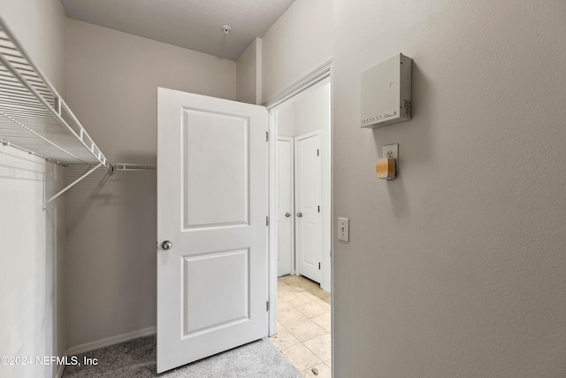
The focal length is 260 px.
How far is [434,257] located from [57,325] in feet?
7.40

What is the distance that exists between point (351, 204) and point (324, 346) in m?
1.45

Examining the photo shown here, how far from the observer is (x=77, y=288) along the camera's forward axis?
1.96 m

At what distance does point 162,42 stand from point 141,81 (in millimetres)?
410

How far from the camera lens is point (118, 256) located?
2107 mm

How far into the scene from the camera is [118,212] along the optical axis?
6.90 feet

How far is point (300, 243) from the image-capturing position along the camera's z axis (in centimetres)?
373

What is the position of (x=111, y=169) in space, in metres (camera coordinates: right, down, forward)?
(-1.37, -0.16, 2.04)

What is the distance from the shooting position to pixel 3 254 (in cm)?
100

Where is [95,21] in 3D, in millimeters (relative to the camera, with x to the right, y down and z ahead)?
(-1455, -1294, 1979)

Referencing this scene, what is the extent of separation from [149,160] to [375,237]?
1961 millimetres

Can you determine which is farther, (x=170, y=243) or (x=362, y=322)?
(x=170, y=243)

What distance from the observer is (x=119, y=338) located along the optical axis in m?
2.11

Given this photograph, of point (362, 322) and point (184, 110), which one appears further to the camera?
point (184, 110)

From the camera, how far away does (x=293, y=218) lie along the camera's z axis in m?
3.77

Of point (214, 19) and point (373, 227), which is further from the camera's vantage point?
point (214, 19)

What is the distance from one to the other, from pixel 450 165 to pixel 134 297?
96.7 inches

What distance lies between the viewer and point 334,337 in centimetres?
137

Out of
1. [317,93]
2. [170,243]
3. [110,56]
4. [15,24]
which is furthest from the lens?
[317,93]

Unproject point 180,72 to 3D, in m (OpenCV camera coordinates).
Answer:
(-0.94, -1.07, 2.35)

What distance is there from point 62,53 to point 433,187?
2.51 m

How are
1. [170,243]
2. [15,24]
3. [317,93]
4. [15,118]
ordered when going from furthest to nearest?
[317,93], [170,243], [15,24], [15,118]

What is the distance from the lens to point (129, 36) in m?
2.14
